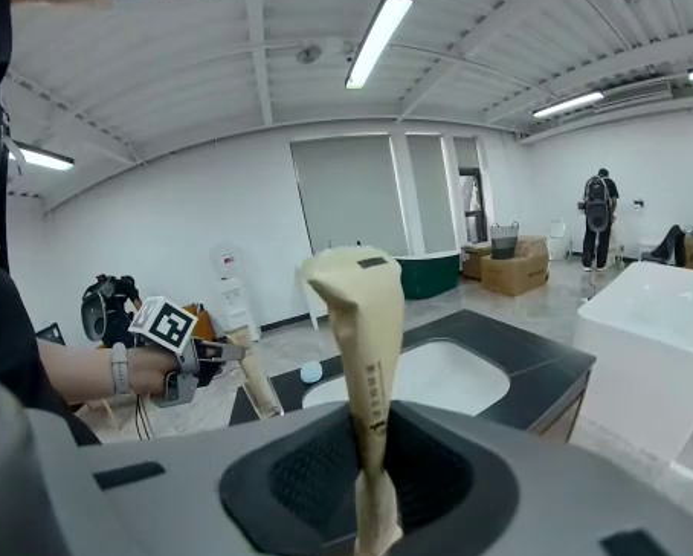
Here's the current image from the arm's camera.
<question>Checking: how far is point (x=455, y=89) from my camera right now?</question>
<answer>It's about 2.52 m away.</answer>
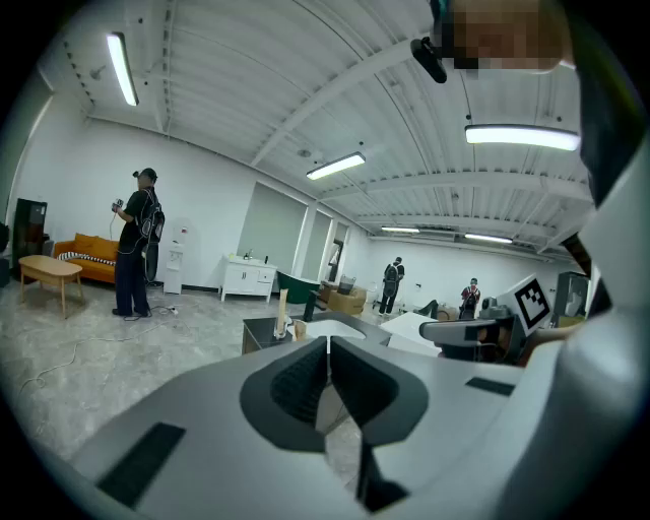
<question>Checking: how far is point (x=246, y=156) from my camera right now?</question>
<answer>It's about 2.55 m away.</answer>
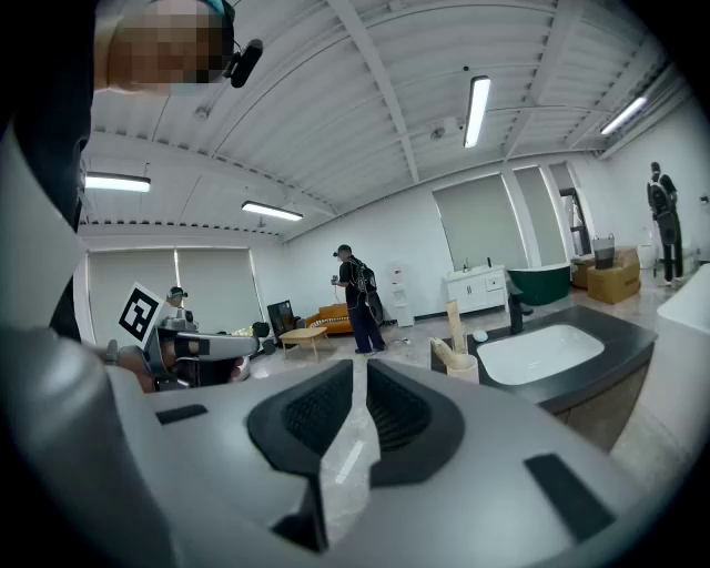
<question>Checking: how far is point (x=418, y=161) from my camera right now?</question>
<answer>It's about 2.53 m away.</answer>
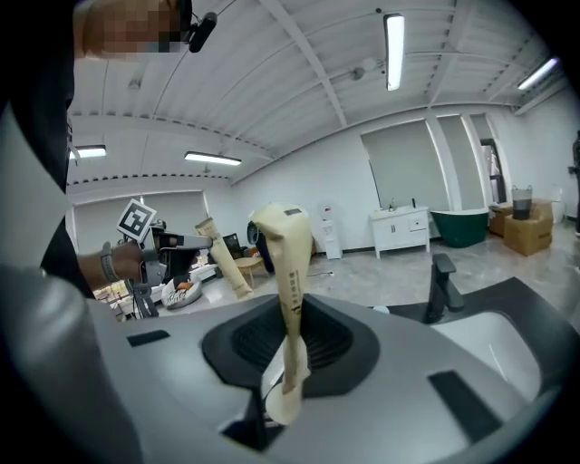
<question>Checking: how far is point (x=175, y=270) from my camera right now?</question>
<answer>It's about 0.23 m away.</answer>
